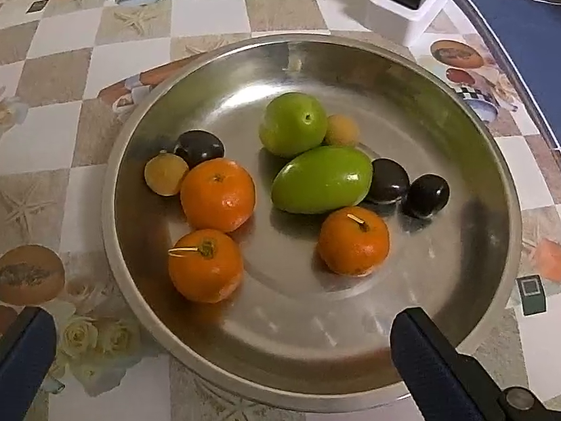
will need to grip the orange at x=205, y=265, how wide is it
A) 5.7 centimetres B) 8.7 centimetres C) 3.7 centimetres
C
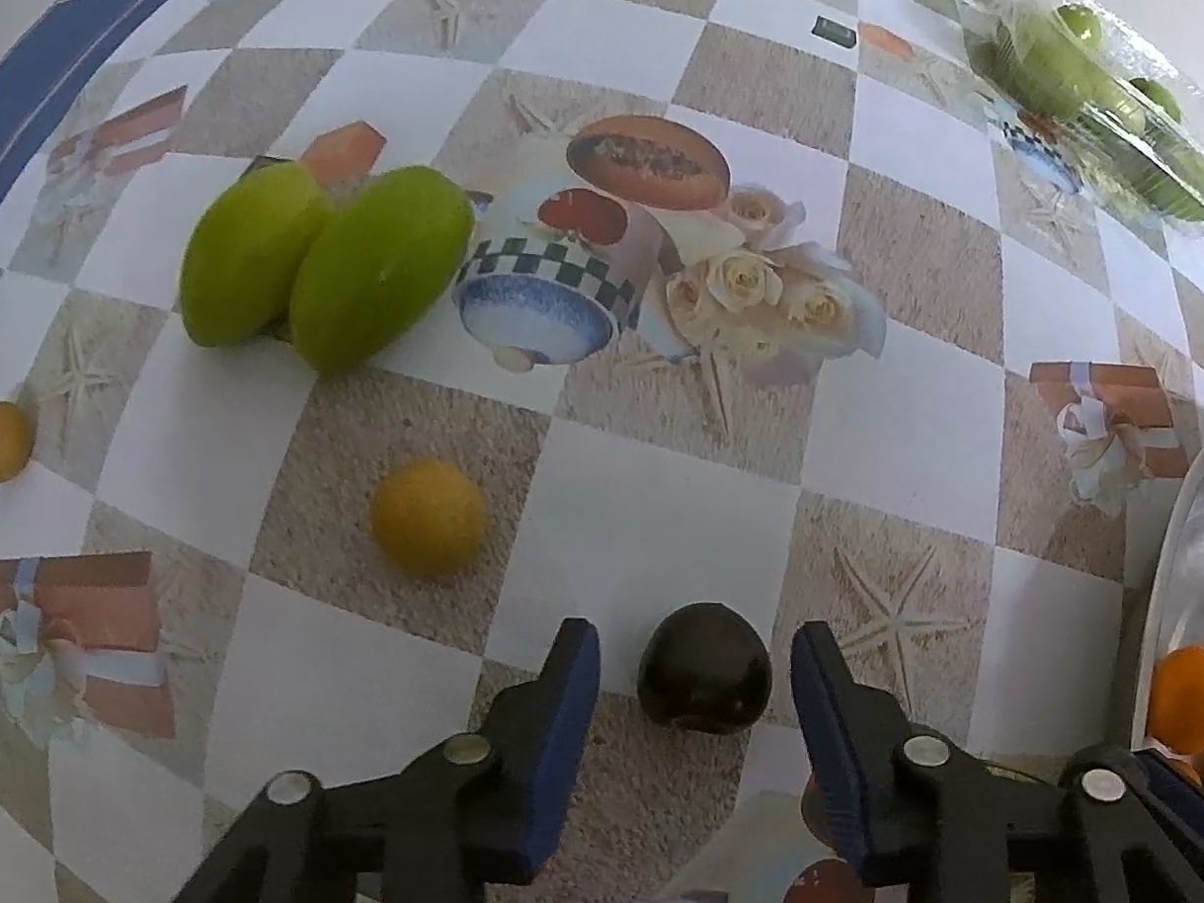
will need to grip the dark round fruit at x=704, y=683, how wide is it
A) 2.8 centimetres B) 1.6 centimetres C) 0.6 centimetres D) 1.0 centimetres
A
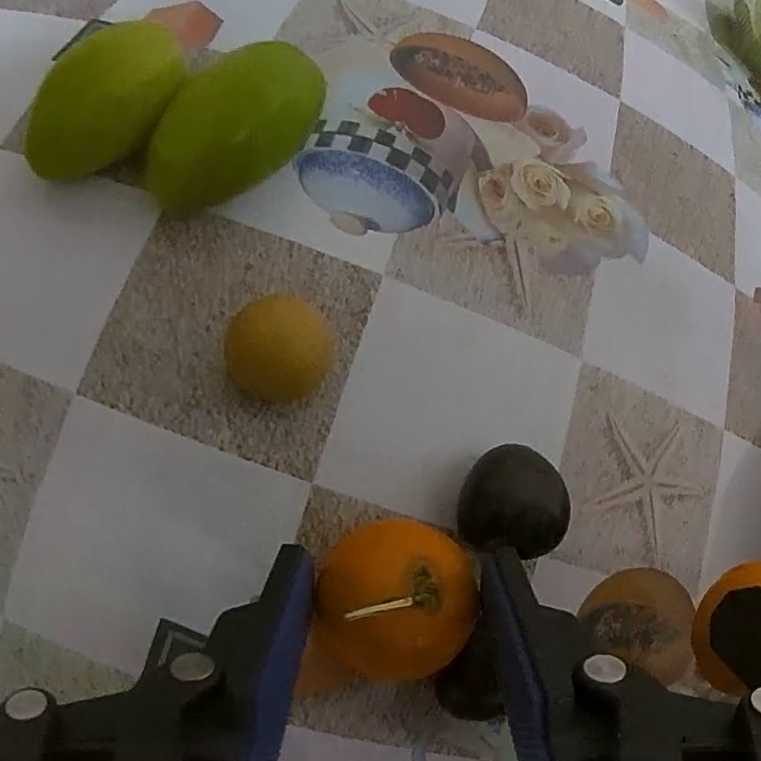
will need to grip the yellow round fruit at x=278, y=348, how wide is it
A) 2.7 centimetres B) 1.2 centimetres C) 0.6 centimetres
A
